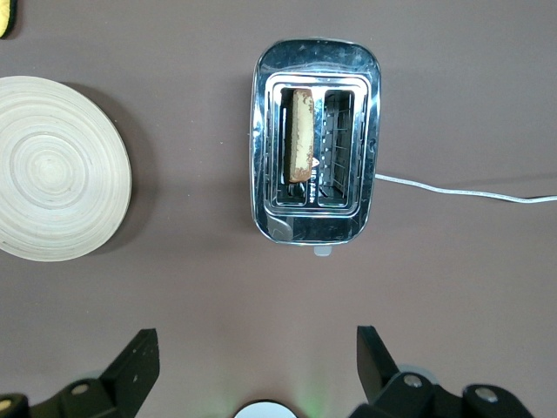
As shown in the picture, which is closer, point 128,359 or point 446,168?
point 128,359

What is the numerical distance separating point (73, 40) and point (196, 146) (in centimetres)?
25.4

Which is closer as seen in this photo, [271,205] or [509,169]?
[271,205]

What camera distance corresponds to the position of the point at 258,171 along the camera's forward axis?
41.3 centimetres

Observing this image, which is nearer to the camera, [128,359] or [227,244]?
[128,359]

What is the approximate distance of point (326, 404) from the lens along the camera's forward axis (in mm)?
699

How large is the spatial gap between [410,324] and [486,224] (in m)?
0.24

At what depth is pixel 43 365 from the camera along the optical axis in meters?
0.67

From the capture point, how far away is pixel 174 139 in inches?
22.64

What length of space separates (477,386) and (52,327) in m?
0.77

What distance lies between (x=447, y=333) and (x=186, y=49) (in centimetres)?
71.3

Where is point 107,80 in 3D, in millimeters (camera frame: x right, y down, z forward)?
(-286, -215, 552)

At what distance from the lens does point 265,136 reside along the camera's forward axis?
0.40m

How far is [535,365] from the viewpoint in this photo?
2.246ft

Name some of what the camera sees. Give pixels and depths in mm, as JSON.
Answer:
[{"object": "toast", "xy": [300, 146], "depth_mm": 362}, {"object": "plate", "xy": [57, 170], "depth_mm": 571}, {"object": "toaster", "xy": [315, 179], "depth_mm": 415}]

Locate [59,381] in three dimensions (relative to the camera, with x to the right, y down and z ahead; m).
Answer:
(-0.448, 0.348, 0.677)

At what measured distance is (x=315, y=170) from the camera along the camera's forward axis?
41.1cm

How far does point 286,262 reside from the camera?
0.63m
